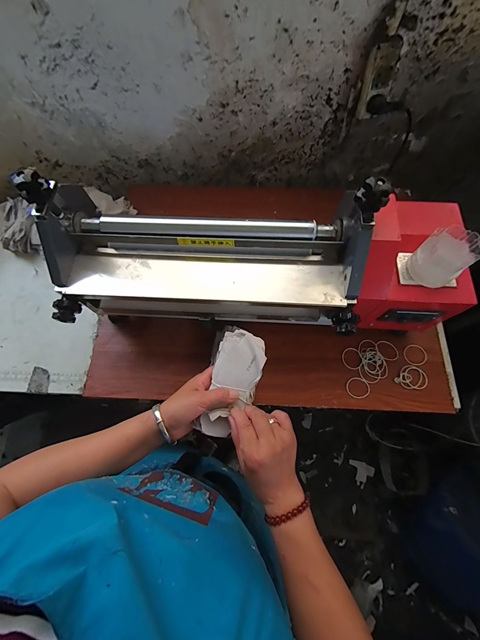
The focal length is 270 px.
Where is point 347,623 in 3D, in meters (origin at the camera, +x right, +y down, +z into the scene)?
(0.115, 0.322, 0.290)

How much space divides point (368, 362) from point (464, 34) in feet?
2.308

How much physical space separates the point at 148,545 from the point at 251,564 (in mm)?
94

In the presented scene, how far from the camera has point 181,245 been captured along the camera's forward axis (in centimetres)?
49.4

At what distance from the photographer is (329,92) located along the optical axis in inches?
26.04

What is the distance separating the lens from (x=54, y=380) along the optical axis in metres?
0.640

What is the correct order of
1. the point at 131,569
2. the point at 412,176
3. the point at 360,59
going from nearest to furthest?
the point at 131,569, the point at 360,59, the point at 412,176

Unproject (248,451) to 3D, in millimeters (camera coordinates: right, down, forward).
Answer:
(11, 165, 342)

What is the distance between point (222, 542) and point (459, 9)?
3.116 feet

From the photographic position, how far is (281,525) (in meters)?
0.347

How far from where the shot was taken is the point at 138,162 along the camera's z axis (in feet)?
2.810

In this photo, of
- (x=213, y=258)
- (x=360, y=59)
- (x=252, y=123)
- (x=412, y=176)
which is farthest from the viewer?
(x=412, y=176)

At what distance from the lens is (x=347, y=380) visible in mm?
608

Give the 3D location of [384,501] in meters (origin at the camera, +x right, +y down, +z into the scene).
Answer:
(0.606, 0.760, 1.144)

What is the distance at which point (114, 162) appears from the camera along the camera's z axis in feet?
2.807

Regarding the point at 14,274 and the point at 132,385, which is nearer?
the point at 132,385

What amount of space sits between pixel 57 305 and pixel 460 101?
102.9cm

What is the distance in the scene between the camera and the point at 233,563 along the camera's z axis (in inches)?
9.05

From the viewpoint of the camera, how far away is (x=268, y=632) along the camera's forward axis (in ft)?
0.642

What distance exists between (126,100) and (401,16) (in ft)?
2.012

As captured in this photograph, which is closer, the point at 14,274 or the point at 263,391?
the point at 263,391

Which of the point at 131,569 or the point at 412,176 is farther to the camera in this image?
the point at 412,176

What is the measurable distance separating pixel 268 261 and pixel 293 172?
52.0 centimetres
